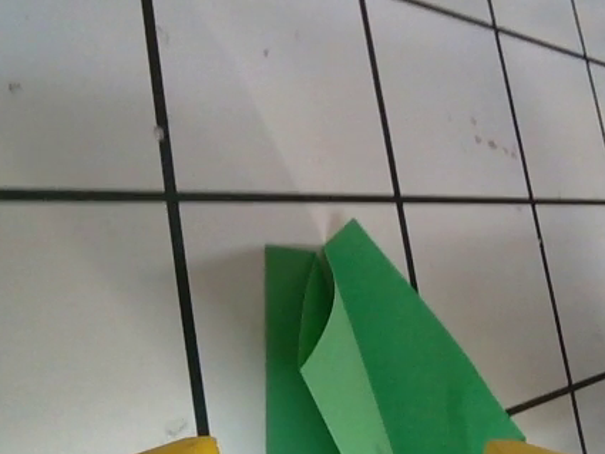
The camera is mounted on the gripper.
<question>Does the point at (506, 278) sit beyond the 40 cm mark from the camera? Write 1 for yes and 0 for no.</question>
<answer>0</answer>
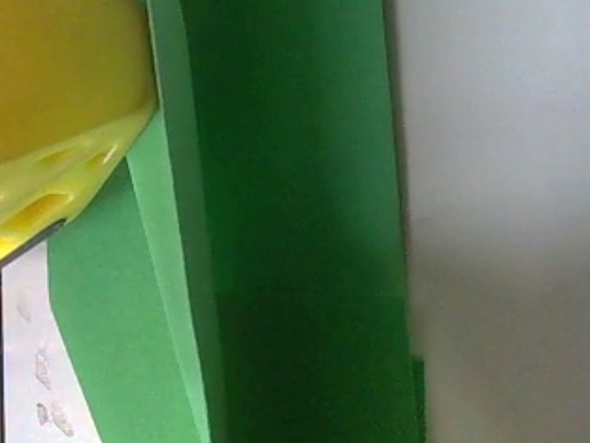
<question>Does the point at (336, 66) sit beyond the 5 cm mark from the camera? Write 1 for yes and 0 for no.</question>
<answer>1</answer>
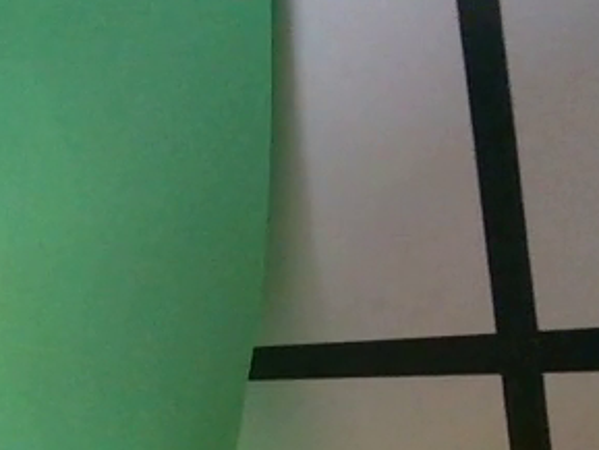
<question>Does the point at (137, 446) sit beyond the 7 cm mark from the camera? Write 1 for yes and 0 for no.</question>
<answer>1</answer>
